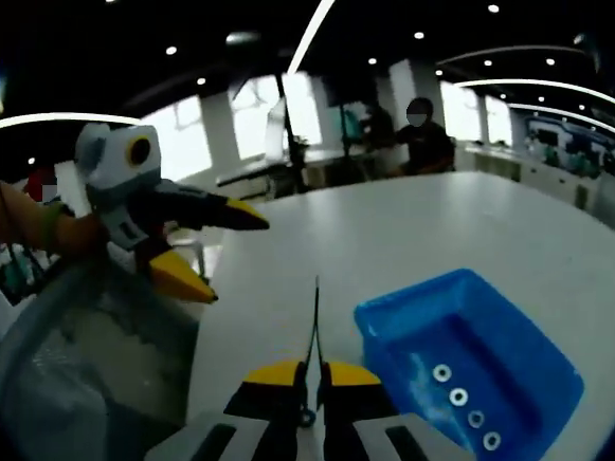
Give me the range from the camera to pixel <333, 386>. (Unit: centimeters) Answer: Roughly 7.2 cm from the viewpoint.
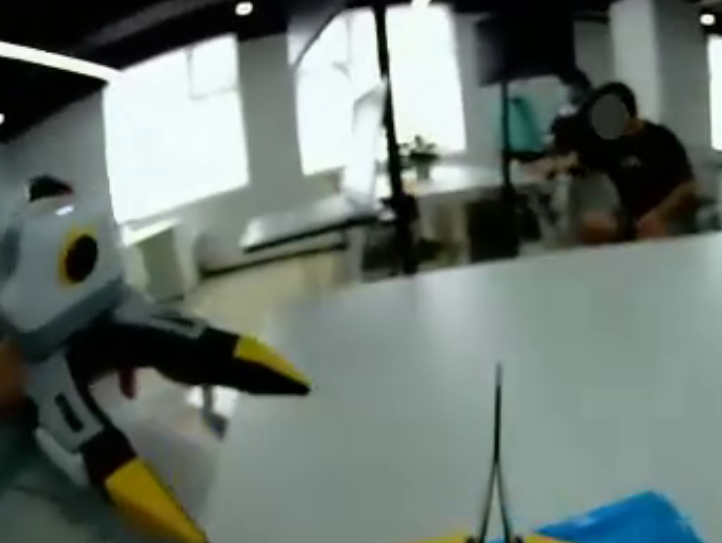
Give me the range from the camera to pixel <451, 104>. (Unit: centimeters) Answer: Roughly 398.5 cm from the viewpoint.
